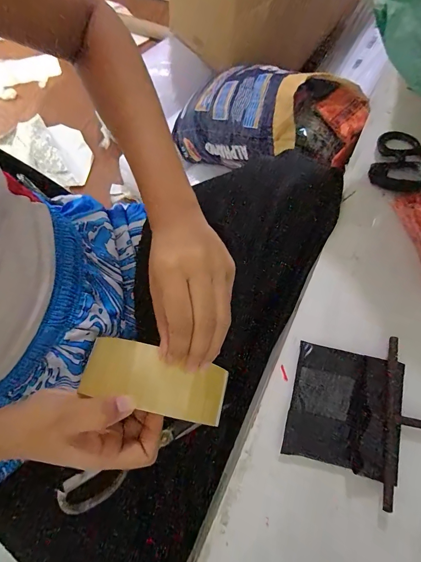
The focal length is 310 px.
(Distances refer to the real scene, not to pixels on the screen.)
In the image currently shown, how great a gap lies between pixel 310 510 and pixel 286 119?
2.515ft

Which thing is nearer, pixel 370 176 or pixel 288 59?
pixel 370 176

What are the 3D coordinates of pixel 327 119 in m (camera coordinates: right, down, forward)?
(0.292, -0.404, 0.791)

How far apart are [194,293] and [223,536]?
284 millimetres

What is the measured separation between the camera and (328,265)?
0.403 metres

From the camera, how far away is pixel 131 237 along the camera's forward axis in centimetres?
41.7

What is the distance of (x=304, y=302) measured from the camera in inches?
15.37

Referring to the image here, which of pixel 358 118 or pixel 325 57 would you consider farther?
pixel 325 57

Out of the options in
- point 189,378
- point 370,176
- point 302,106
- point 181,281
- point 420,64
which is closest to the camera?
point 181,281

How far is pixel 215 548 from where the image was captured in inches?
12.74

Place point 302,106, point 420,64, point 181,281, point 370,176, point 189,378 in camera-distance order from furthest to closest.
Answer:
1. point 302,106
2. point 370,176
3. point 420,64
4. point 189,378
5. point 181,281

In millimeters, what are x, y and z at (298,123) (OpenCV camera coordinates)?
(223, -399, 802)

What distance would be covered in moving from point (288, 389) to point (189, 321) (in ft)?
0.688

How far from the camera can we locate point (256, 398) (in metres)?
0.365

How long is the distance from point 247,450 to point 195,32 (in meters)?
1.384

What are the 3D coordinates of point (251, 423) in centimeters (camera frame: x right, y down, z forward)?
(4.6, 16.2, 35.6)

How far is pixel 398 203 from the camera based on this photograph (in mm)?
407

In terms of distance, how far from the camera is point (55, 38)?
26.1cm

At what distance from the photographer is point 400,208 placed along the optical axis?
0.404 meters

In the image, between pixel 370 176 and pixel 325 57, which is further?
pixel 325 57

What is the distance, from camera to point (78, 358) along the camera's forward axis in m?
0.348

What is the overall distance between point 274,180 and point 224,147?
0.215m

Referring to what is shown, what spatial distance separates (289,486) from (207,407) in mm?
169
